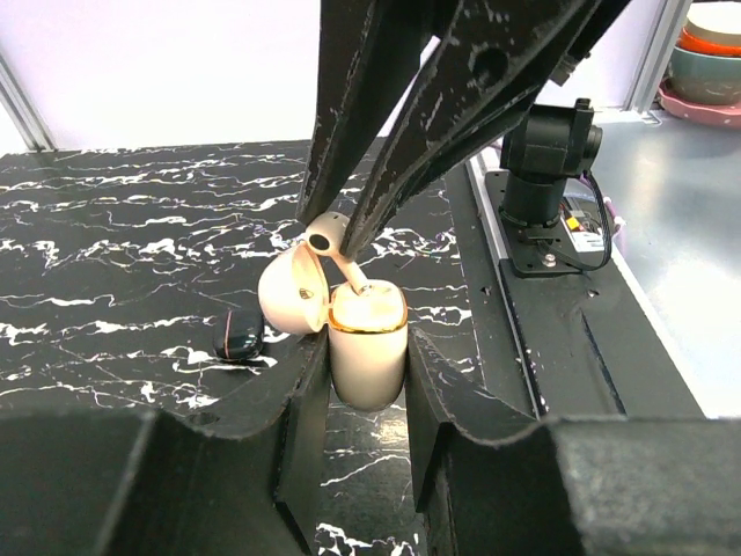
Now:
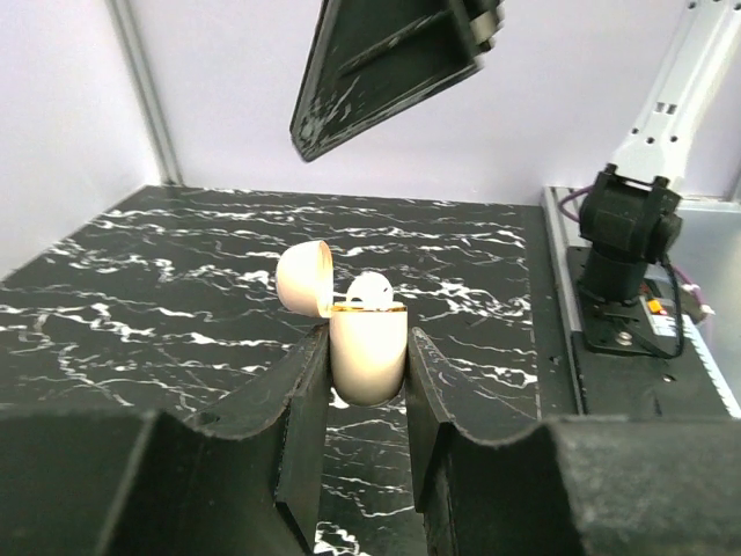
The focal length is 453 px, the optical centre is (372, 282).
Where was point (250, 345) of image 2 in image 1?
[166, 325]
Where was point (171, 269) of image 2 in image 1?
[56, 251]
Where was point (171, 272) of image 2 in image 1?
[57, 255]
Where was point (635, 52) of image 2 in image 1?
out of view
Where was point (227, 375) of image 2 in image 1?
[145, 363]
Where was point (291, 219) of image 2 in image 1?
[190, 176]
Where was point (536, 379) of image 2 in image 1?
[471, 313]
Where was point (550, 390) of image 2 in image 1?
[485, 322]
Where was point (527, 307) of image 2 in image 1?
[453, 241]
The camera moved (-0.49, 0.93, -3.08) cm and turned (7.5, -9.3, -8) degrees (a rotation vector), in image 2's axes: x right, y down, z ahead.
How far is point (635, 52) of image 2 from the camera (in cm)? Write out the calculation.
Match in image 1: out of view, so can't triangulate
Depth ≈ 65.0 cm
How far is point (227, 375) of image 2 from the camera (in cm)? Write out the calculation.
Match in image 1: (145, 363)
Lens distortion: small
Corrected for the turn = (145, 363) rotated by (-7.5, 9.3, 8) degrees = (213, 392)
Disparity in y = 392 - 375 = 17 px
Pixels from centre = 392 - 282 = 110 px
Depth = (focal length × move down - pixels from centre × move ahead) / disparity = (453 × 0.93 - 110 × (-3.08)) / 17 = (421.29 - (-338.8)) / 17 = 760.09 / 17 = 44.7 cm
